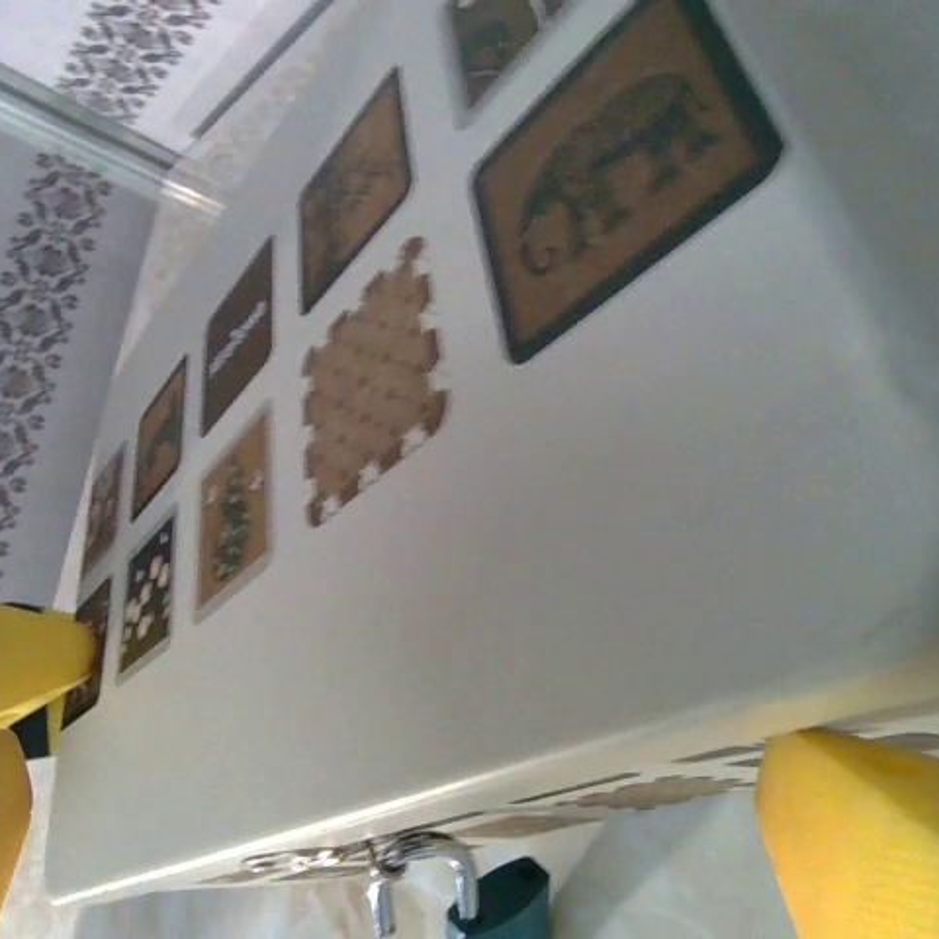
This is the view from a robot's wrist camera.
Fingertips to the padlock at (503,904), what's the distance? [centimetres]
10cm
